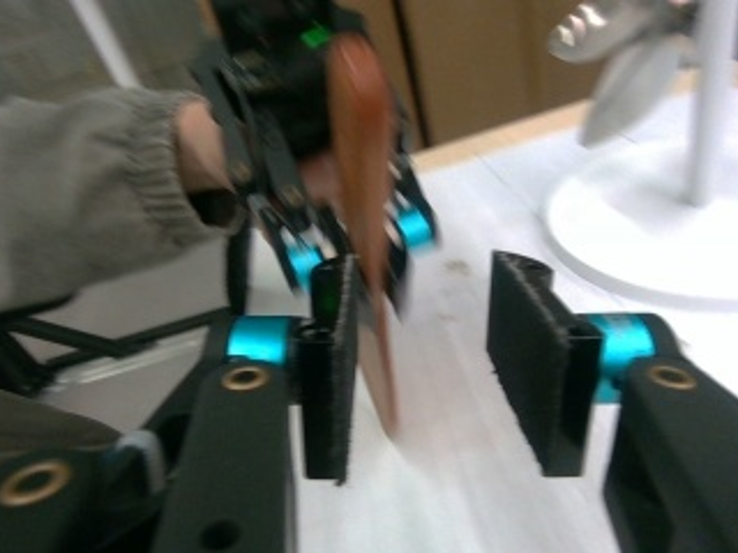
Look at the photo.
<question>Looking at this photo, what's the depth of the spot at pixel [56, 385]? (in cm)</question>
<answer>148.6 cm</answer>
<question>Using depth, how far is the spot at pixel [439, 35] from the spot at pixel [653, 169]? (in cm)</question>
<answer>155.9 cm</answer>
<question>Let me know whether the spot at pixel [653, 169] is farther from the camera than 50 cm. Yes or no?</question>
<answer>no</answer>
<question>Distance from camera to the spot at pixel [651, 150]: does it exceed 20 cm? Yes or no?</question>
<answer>yes</answer>
